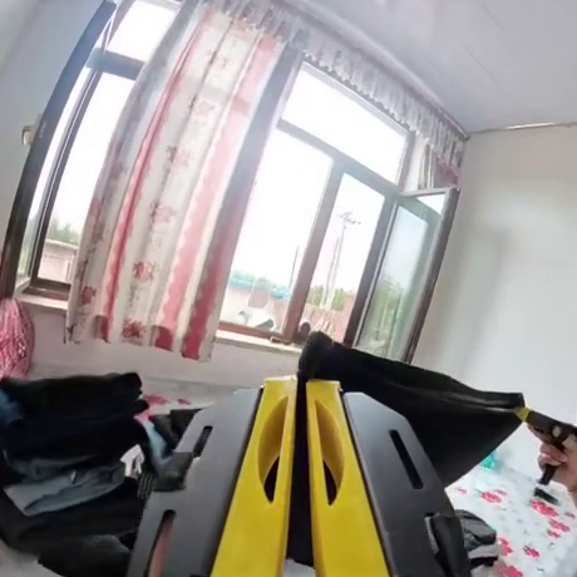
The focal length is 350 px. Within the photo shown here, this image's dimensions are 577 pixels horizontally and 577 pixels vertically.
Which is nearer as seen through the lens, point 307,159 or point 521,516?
point 521,516

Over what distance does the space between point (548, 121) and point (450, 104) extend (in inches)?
30.87

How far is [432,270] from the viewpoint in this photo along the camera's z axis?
249.6cm

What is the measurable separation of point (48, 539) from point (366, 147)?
299.2 cm

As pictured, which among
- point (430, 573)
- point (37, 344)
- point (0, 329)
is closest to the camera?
point (430, 573)

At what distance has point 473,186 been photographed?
267.4 cm

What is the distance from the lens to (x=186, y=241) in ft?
6.243

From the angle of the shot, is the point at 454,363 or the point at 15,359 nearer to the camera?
the point at 15,359

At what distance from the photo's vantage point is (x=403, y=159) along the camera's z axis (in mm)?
2911

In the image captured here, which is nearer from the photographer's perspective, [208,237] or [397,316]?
[208,237]

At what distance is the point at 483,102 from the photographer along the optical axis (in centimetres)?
237.8

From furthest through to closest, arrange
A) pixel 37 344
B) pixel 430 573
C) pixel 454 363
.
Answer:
1. pixel 454 363
2. pixel 37 344
3. pixel 430 573

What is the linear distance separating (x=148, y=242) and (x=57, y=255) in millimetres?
603

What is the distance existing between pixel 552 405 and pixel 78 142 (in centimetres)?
325.9

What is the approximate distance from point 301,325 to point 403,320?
0.813 meters

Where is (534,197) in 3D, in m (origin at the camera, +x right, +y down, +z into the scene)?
(1.762, -0.767, 2.217)

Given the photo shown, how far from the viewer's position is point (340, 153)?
2.610m

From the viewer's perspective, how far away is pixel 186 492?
0.069 meters

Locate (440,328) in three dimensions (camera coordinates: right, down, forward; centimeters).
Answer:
(119.0, 27.0, 259.8)

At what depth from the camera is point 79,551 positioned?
1.925 ft

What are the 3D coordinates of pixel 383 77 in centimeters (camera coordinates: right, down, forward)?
(65.7, -160.1, 238.8)

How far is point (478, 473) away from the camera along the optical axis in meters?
1.757

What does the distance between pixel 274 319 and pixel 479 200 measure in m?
1.883
